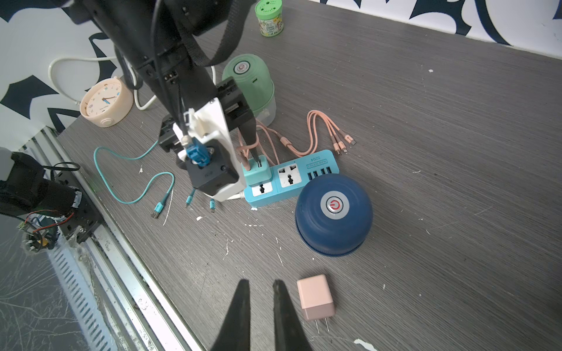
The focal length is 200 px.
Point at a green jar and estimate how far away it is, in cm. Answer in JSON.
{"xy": [268, 15], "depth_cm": 46.8}
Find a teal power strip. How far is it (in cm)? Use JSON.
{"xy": [293, 173], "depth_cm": 32.1}
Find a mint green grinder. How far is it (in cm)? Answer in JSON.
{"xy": [246, 68], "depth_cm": 32.1}
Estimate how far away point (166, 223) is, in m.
0.38
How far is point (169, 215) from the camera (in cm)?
38.1
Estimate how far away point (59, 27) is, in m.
0.50
